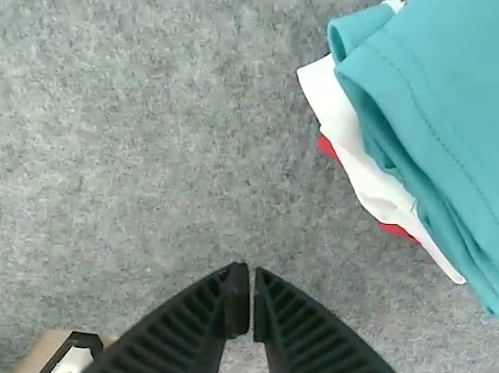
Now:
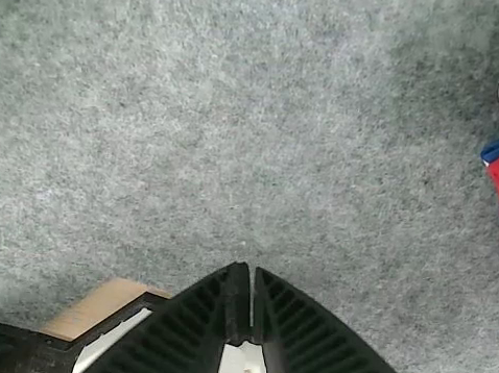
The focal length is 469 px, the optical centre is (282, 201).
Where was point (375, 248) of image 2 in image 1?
[266, 246]
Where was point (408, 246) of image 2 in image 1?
[295, 237]
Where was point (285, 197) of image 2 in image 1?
[171, 218]
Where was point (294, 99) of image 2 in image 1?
[150, 130]
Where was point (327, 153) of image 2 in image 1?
[193, 170]
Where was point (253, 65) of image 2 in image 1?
[106, 109]
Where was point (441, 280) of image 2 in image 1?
[336, 262]
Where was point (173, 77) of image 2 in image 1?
[44, 136]
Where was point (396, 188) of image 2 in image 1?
[263, 186]
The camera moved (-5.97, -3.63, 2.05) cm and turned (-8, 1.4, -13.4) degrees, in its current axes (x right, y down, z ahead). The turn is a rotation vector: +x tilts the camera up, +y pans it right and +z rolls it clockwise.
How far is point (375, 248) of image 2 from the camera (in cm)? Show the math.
In image 1: (266, 246)
Lens distortion: small
Corrected for the turn = (266, 246) rotated by (8, -1.4, 13.4) degrees = (252, 175)
Parallax in x = 252 − 375 = -123 px
Pixels from centre = 252 − 282 = -30 px
Depth = (focal length × move right − pixels from centre × move ahead) ÷ parallax = (469 × (-5.97) − (-30) × 2.05) ÷ (-123) = (-2799.93 − (-61.5)) ÷ (-123) = -2738.43 ÷ (-123) = 22.3 cm
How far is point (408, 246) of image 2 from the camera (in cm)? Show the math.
In image 1: (295, 237)
Lens distortion: small
Corrected for the turn = (295, 237) rotated by (8, -1.4, 13.4) degrees = (283, 173)
Parallax in x = 283 − 408 = -125 px
Pixels from centre = 283 − 282 = 1 px
Depth = (focal length × move right − pixels from centre × move ahead) ÷ parallax = (469 × (-5.97) − 1 × 2.05) ÷ (-125) = (-2799.93 − 2.05) ÷ (-125) = -2801.98 ÷ (-125) = 22.4 cm
